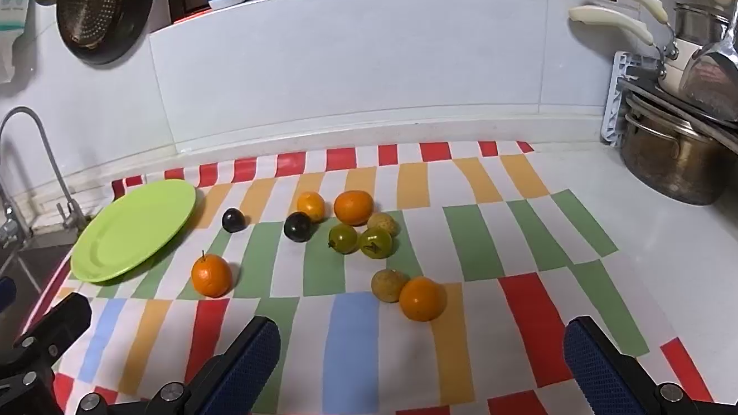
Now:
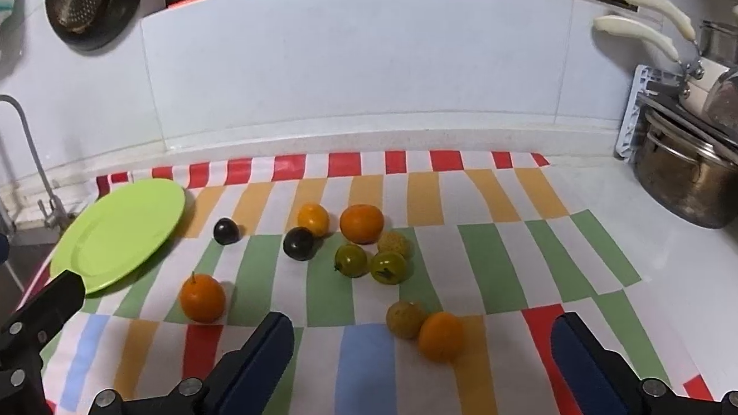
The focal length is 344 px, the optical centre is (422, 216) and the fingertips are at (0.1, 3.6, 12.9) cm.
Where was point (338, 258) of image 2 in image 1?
[332, 237]
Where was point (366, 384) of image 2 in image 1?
[352, 342]
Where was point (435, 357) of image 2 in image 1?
[413, 316]
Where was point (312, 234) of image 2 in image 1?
[310, 218]
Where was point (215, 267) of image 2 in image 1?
[223, 251]
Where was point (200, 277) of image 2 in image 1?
[210, 256]
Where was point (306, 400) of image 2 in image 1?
[298, 358]
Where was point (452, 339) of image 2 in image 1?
[429, 301]
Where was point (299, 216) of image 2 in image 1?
[298, 203]
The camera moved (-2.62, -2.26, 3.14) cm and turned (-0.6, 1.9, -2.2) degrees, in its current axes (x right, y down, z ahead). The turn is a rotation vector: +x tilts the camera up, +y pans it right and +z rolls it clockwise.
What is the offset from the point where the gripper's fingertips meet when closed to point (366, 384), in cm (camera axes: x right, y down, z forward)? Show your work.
In image 1: (352, 342)
Lens distortion: too large to triangulate
Depth by eye: about 20.8 cm
Right of the camera: about -3.7 cm
Down from the camera: about 11.2 cm
From the fingertips = (right, down, depth) - fingertips = (-3.7, 11.2, 20.8) - (0.1, 3.6, 12.9) = (-3.8, 7.6, 7.9) cm
Between the fingers? no
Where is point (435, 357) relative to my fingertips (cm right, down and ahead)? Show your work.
In image 1: (413, 316)
Lens distortion: too large to triangulate
Depth by eye: about 21.9 cm
Right of the camera: about 0.9 cm
Down from the camera: about 9.6 cm
From the fingertips = (right, down, depth) - fingertips = (0.9, 9.6, 21.9) - (0.1, 3.6, 12.9) = (0.8, 6.0, 9.0) cm
Between the fingers? no
